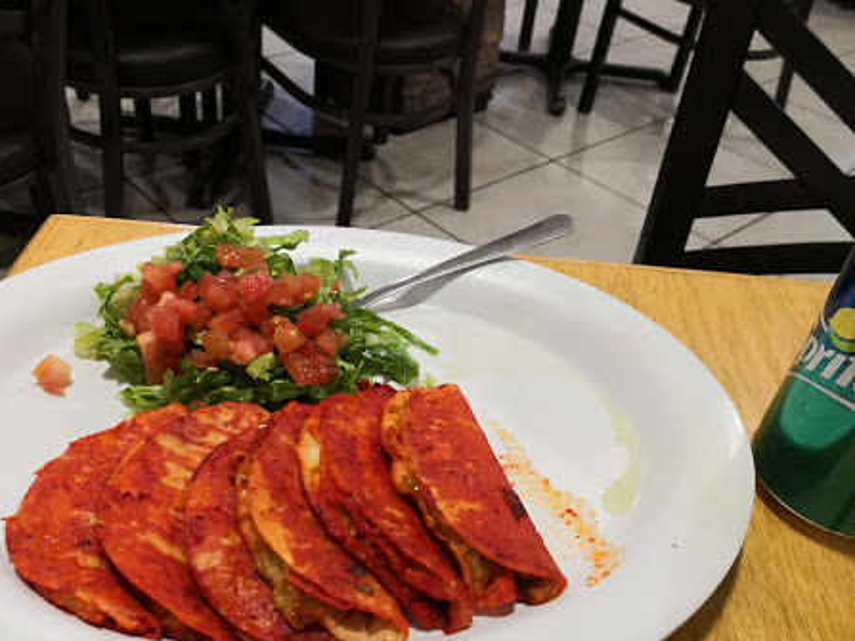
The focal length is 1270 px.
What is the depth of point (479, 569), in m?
0.431
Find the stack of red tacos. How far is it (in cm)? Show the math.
Pixel: (285, 523)
Edge pixels: (6, 530), (530, 523)
Size in the image = √((530 - 6)² + (530 - 523)²) = 524 px
Physical size ≈ 17.7 cm
Distance = focal length · physical size / size in the image = 1270 · 17.7 / 524 = 42.9 cm
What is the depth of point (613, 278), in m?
0.591
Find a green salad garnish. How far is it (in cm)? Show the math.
Pixel: (243, 326)
Edge pixels: (79, 326), (435, 349)
Size in the image = √((435 - 79)² + (349 - 326)²) = 357 px
Physical size ≈ 15.3 cm
Distance = focal length · physical size / size in the image = 1270 · 15.3 / 357 = 54.4 cm
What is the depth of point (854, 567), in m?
0.455
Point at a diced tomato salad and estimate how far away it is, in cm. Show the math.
Pixel: (232, 318)
Edge pixels: (127, 310), (343, 337)
Size in the image = √((343 - 127)² + (337 - 310)²) = 218 px
Physical size ≈ 9.3 cm
Distance = focal length · physical size / size in the image = 1270 · 9.3 / 218 = 54.2 cm
